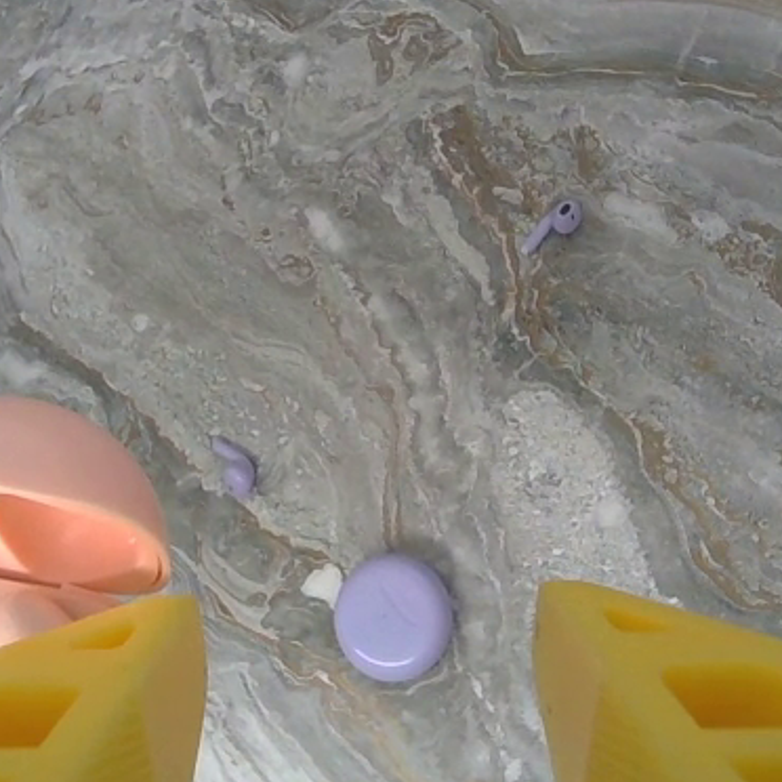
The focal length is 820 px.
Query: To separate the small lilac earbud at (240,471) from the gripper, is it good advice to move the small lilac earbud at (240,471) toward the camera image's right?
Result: no
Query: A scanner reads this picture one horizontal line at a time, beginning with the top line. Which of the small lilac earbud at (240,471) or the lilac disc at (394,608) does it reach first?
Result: the small lilac earbud
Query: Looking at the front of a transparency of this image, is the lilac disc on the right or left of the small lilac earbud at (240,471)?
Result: right
